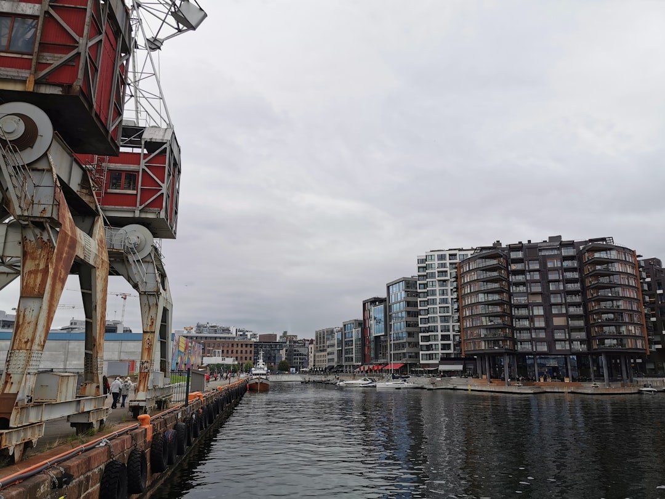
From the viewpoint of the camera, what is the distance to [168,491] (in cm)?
1881

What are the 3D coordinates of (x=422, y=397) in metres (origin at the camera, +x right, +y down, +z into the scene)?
(13.83, 22.86, 75.19)

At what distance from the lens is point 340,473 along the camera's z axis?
867 inches

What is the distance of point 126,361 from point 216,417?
1377 inches

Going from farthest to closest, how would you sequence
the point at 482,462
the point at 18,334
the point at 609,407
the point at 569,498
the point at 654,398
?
1. the point at 654,398
2. the point at 609,407
3. the point at 482,462
4. the point at 569,498
5. the point at 18,334

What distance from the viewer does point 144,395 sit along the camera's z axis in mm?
25828

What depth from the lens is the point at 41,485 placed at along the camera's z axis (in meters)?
9.80

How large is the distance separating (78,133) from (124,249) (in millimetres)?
11639

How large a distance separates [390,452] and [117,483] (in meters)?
17.3

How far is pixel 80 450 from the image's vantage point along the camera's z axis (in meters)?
12.2

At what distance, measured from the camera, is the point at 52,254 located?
14.1m

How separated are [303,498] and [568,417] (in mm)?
35072

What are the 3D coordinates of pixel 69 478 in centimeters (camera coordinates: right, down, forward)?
(-572, 500, 1062)

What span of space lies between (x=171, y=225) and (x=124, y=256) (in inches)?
250

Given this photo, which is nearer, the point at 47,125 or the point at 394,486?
the point at 47,125

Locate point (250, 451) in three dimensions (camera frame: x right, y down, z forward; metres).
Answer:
(-4.68, 11.56, 27.94)

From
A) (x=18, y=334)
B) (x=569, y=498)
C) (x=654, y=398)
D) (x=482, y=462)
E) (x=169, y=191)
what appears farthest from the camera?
(x=654, y=398)

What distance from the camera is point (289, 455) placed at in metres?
26.1

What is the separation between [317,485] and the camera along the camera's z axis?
1983cm

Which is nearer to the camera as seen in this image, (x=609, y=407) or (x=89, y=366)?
(x=89, y=366)

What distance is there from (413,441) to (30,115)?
88.3ft

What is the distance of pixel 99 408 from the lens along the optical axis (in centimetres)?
1733

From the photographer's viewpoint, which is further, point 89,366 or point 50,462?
point 89,366
